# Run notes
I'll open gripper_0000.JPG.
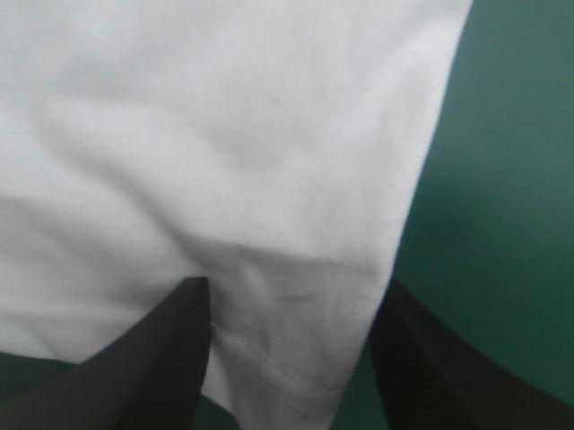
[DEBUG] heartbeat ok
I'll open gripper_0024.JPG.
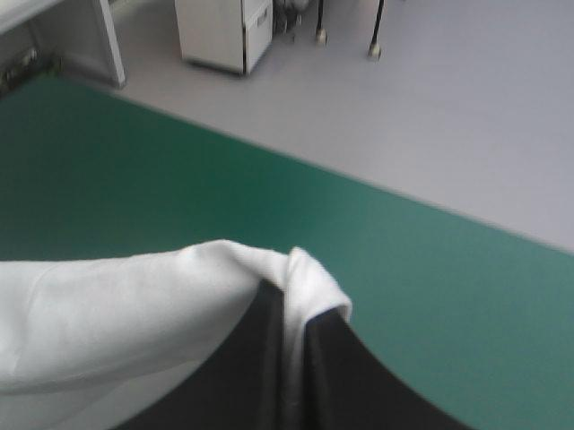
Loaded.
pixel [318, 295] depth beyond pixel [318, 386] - 0.034 m
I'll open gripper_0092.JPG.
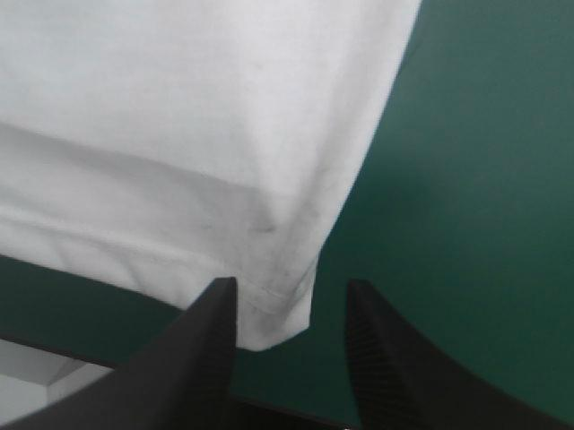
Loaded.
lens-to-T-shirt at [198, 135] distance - 0.147 m
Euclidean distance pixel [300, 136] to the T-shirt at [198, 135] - 0.034 m
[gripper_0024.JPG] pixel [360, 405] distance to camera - 0.065 m
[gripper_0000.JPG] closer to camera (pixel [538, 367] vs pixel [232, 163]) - Pixel [232, 163]
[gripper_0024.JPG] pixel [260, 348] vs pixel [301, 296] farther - Pixel [301, 296]
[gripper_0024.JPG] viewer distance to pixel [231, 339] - 0.087 m
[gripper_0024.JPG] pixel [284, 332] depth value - 0.099 m
